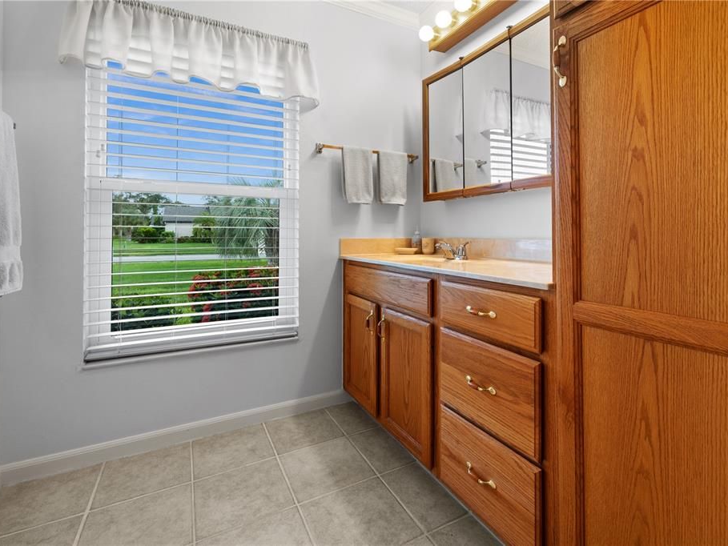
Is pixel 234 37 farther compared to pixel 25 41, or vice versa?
pixel 234 37

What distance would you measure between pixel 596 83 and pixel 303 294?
1698 mm

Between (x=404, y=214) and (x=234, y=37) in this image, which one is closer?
(x=234, y=37)

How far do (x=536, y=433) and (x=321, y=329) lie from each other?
1.43 metres

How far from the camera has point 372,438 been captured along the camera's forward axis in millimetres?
1909

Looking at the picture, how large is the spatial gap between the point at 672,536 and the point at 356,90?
7.71 feet

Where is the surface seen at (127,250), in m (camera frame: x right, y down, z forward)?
(-1.12, -0.10, 1.82)

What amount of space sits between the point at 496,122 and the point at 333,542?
189 cm

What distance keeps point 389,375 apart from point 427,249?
927mm

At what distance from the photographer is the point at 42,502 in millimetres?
1503

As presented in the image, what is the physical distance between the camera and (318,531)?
1.31 meters

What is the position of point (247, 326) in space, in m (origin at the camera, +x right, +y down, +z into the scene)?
(-0.65, 0.30, 2.10)

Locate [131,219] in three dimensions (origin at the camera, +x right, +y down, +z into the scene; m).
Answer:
(-1.11, -0.25, 1.82)

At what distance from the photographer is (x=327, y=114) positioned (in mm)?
2208

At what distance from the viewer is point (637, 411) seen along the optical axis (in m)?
0.78

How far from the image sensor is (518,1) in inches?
68.0

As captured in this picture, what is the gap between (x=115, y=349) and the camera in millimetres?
1792

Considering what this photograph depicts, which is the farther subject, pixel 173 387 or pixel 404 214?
pixel 404 214

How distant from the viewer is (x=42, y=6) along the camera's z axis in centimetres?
162

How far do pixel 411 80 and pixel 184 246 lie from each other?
1.74 meters

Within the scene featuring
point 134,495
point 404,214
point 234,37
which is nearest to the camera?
point 134,495

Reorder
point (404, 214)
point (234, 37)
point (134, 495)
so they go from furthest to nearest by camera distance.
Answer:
point (404, 214)
point (234, 37)
point (134, 495)

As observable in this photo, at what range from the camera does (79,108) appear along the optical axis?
66.0 inches
